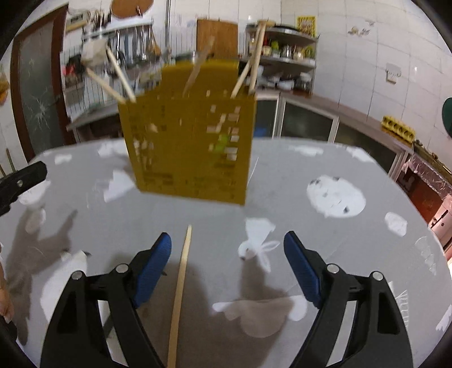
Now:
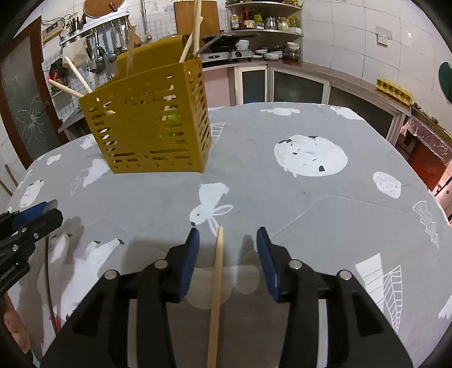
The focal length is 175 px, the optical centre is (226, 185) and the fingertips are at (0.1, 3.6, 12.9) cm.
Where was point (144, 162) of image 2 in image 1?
[181, 187]
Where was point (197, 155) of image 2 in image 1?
[243, 189]
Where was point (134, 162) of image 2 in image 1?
[169, 184]
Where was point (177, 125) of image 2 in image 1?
[230, 157]
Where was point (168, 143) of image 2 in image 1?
[214, 173]
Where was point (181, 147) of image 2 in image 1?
[228, 179]
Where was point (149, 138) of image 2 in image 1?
[194, 164]
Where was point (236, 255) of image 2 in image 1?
[285, 287]
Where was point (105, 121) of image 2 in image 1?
[145, 135]
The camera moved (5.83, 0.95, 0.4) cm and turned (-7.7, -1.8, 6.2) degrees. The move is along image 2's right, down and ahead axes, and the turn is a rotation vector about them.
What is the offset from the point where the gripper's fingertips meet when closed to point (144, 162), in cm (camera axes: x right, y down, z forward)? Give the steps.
Same point in image 1: (181, 187)
Lens distortion: too large to triangulate
Depth by eye ≈ 21.1 cm
Right of the camera ≈ -10.8 cm
Down from the camera ≈ -3.0 cm
From the fingertips = (right, down, depth) − fingertips = (-10.8, -3.0, 21.1) − (0.1, 3.6, 12.9) = (-10.9, -6.6, 8.2) cm
If I closed now, would that point be between the fingertips? no
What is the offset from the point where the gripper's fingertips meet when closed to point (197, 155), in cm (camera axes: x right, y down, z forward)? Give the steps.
Same point in image 1: (243, 189)
Lens distortion: small
With the camera's turn undone = (243, 189) rotated by (7.7, 1.8, -6.2) degrees = (248, 163)
Shift in x = 248 − 197 = 51 px
Pixels from centre = 248 − 226 = 22 px
Depth = (focal length × move right − pixels from centre × move ahead) / shift = (175 × 5.83 − 22 × 0.4) / 51 = (1020.25 − 8.8) / 51 = 1011.45 / 51 = 19.8 cm
Right of the camera ≈ -3.4 cm
Down from the camera ≈ -3.5 cm
From the fingertips = (right, down, depth) − fingertips = (-3.4, -3.5, 19.8) − (0.1, 3.6, 12.9) = (-3.5, -7.1, 6.9) cm
If I closed now, would that point be between the fingertips? no
